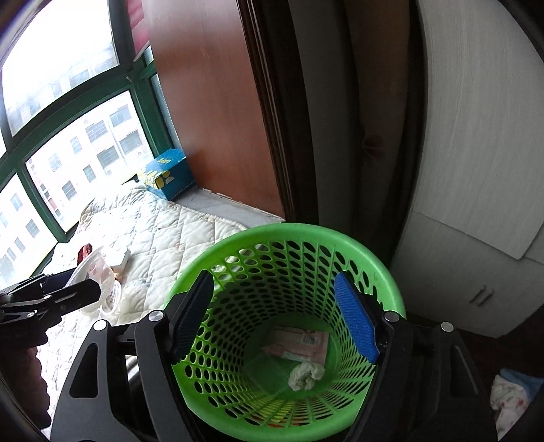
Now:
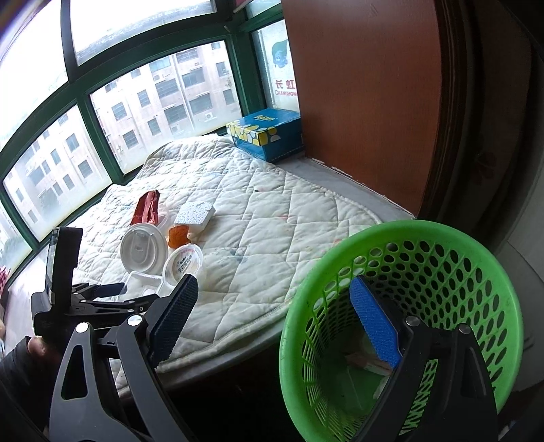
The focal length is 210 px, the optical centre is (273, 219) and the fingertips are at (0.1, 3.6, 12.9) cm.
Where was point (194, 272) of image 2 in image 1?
[118, 300]
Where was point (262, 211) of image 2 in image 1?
[162, 245]
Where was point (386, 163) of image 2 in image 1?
[247, 181]
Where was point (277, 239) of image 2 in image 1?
[171, 264]
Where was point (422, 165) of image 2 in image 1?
[270, 176]
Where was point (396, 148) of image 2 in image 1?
[249, 168]
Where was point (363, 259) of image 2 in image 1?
[222, 267]
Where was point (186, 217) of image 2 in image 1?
[110, 261]
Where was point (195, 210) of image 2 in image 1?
[116, 254]
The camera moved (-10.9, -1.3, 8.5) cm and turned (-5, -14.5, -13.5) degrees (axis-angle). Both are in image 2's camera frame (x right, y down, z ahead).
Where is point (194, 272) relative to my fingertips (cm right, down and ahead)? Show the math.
Same point in image 1: (118, 300)
Lens distortion: too large to triangulate
Depth ≈ 24.8 cm
Right of the camera ≈ -10.1 cm
Down from the camera ≈ 6.7 cm
Offset = (right, down, depth) − fingertips = (-10.1, 6.7, 24.8) − (0.1, 3.6, 12.9) = (-10.2, 3.1, 11.9) cm
Between the fingers? no
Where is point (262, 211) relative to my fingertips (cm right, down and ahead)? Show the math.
Same point in image 1: (162, 245)
Lens distortion: too large to triangulate
Depth ≈ 35.0 cm
Right of the camera = (x − centre x) × depth / focal length = (262 − 273) × 35.0 / 210 = -1.8 cm
Down from the camera = (y − centre y) × depth / focal length = (211 − 219) × 35.0 / 210 = -1.3 cm
Offset = (right, down, depth) − fingertips = (-1.8, -1.3, 35.0) − (0.1, 3.6, 12.9) = (-1.9, -4.9, 22.1) cm
Between the fingers? no
